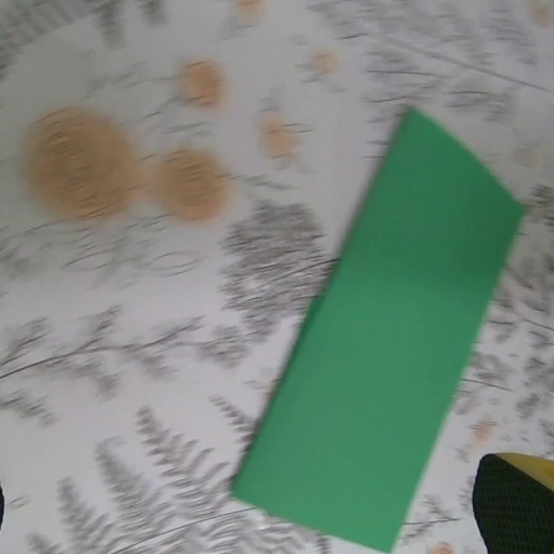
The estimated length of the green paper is 19.7 centimeters.
